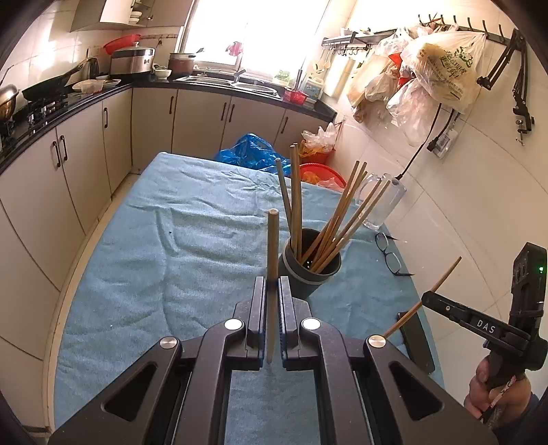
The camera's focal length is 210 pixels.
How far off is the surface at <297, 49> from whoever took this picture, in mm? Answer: 1332 mm.
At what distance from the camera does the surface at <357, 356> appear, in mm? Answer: 59 mm.
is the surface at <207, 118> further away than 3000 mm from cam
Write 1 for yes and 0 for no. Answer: 0
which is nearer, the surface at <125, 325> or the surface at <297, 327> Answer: The surface at <297, 327>.
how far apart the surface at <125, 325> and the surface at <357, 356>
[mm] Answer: 280 mm.
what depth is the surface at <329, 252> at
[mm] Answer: 294 mm.
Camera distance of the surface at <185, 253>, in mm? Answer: 321 mm.
